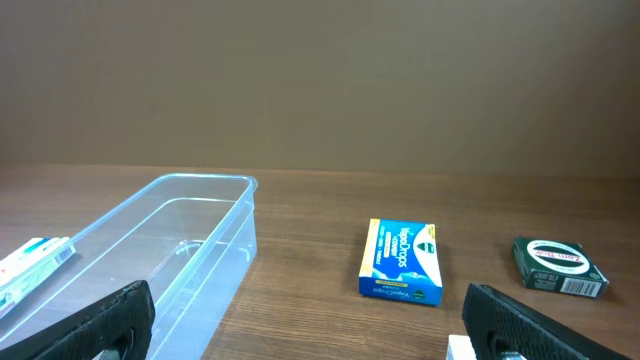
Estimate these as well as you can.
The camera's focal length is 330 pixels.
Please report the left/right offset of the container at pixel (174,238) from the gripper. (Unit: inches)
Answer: Left by 7.4 in
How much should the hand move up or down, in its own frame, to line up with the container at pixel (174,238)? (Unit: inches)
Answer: Down by 6.8 in
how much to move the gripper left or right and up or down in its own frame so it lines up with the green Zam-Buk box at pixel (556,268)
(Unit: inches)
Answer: Right by 9.8 in and down by 6.0 in
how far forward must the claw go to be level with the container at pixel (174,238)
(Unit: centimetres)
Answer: 27.7 cm
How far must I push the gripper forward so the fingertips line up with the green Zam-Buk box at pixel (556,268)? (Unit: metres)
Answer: 0.197 m
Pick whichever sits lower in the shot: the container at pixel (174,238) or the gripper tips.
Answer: The gripper tips
